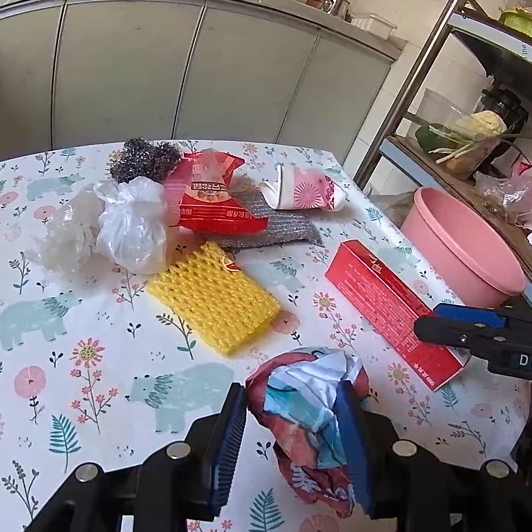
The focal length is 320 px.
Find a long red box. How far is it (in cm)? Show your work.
Position in the image: (375, 291)
Endpoints: (376, 330), (415, 293)
Size in pixels = √((415 − 376)² + (330 − 293)²) = 54 px
Actual size ≈ 4.3 cm
Distance from the camera = focal length × actual size / size in pixels = 320 × 4.3 / 54 = 25.5 cm
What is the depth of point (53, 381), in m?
0.14
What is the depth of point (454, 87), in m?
0.78
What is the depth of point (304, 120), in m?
1.03
